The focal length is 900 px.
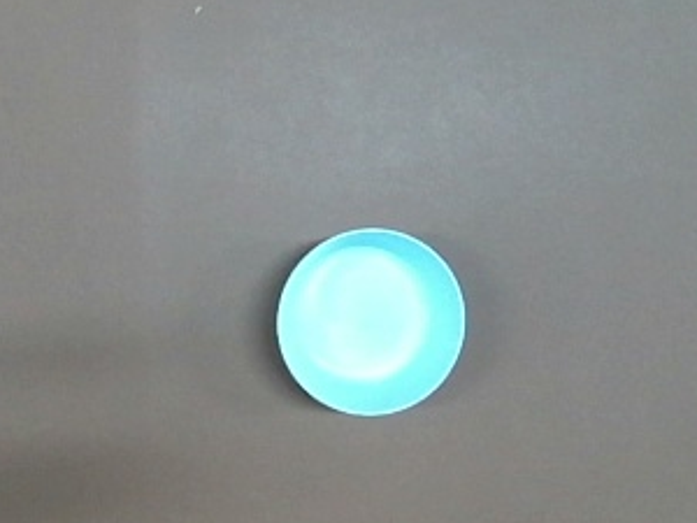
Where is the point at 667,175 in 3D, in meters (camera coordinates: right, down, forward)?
(0.215, -0.058, 0.646)

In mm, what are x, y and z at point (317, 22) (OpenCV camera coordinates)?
(-22, -159, 609)

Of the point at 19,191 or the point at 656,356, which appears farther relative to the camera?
the point at 656,356

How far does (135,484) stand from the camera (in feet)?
1.984

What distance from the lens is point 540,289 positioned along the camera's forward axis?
0.638m

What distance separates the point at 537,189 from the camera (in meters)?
0.634

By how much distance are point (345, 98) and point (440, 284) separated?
0.458 ft

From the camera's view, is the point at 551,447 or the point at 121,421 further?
the point at 551,447

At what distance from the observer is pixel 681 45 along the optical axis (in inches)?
25.30

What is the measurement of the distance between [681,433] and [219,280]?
342mm

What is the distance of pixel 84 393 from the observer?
23.52 inches

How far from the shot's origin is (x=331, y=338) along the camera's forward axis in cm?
61.0

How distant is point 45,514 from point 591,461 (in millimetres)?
384

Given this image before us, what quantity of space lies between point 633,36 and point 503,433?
11.15 inches

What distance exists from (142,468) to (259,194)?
20.5 cm

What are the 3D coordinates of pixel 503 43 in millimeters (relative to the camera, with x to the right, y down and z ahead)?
(101, -145, 626)

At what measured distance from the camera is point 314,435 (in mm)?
621

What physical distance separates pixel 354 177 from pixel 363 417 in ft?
0.539

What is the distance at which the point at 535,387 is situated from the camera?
2.101 feet

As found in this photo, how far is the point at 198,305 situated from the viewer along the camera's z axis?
0.606 m

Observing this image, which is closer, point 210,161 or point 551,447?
point 210,161
